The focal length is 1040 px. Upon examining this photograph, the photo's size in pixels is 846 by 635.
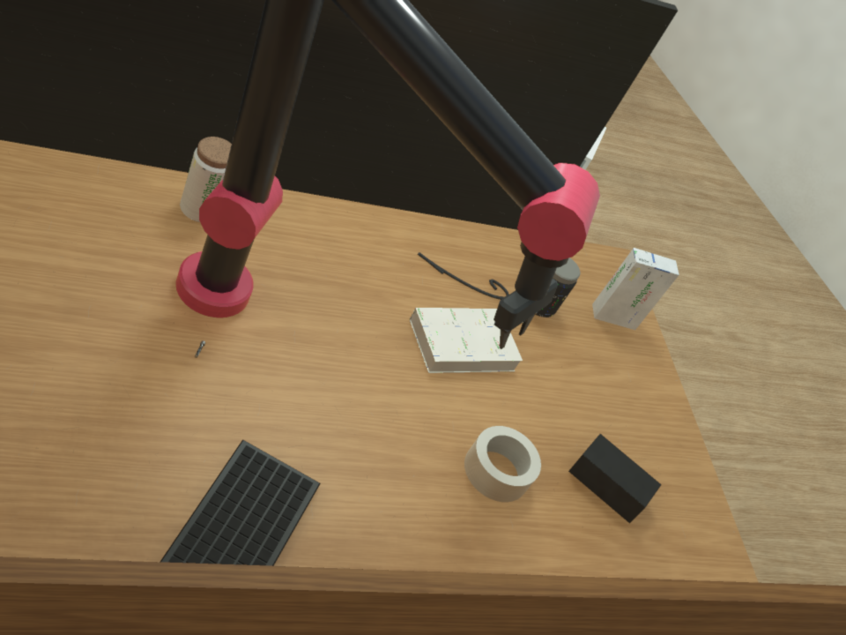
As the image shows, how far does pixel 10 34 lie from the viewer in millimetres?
1960

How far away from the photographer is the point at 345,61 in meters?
2.123

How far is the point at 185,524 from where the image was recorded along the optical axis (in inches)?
54.44

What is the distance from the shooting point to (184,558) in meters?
1.345

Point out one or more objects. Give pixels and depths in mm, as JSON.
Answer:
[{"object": "box", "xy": [615, 478], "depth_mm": 1672}]

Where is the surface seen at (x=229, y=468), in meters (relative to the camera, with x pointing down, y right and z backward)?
(0.213, -0.273, -1.462)

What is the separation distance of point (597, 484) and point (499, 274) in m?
0.477

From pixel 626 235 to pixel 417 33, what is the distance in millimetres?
2662

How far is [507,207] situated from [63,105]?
103.6 cm

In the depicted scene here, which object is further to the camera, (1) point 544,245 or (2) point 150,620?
(1) point 544,245

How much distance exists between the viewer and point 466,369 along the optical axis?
1.775 metres

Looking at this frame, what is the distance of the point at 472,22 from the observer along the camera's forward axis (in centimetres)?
209.9

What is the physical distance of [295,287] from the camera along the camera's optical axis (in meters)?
1.760

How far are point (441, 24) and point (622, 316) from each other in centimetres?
69.0

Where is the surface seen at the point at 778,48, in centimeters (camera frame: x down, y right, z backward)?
(-109.4, 145.0, -422.9)

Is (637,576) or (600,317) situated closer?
(637,576)

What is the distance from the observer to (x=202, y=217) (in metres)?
1.524

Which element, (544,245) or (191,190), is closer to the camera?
(544,245)
